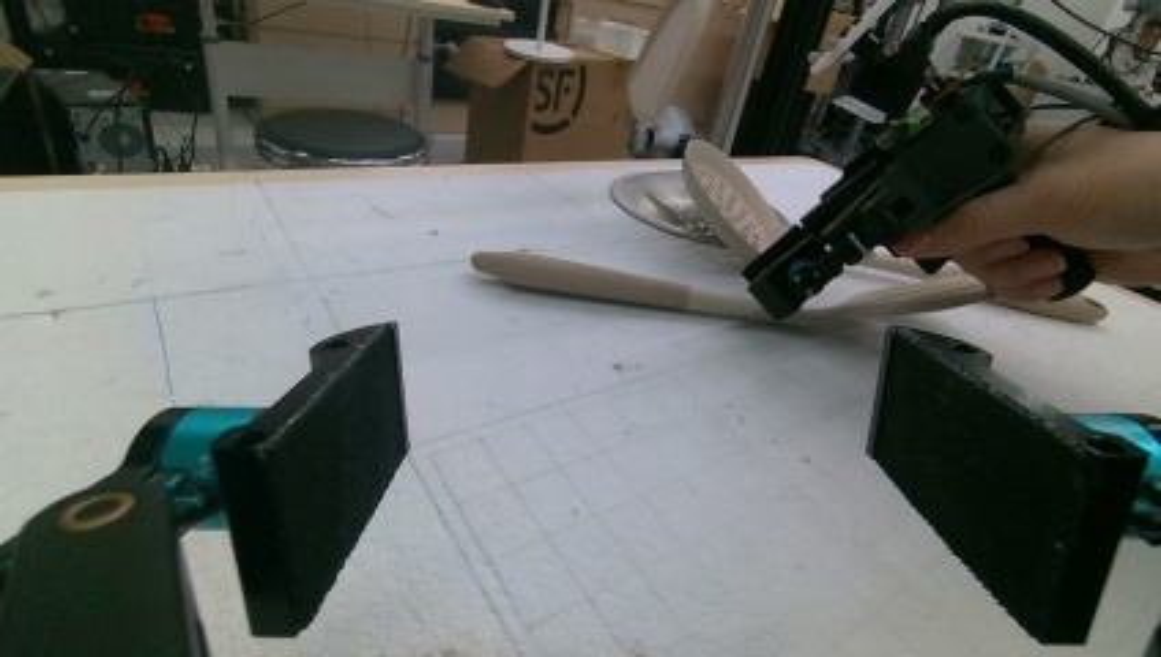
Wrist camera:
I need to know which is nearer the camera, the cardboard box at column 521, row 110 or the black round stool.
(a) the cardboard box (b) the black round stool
b
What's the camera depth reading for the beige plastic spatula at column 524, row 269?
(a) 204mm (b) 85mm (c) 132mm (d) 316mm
d
